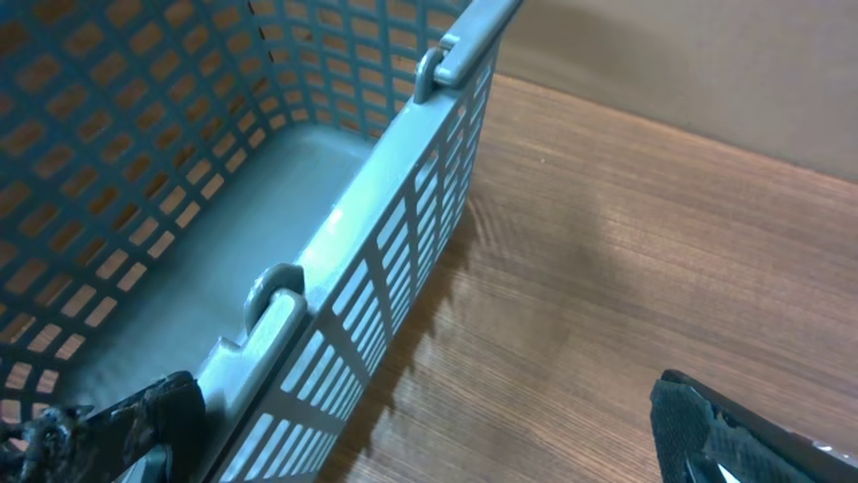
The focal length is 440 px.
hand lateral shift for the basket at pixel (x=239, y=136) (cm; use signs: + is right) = -19.6
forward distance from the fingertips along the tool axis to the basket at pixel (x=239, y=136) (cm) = 37.3
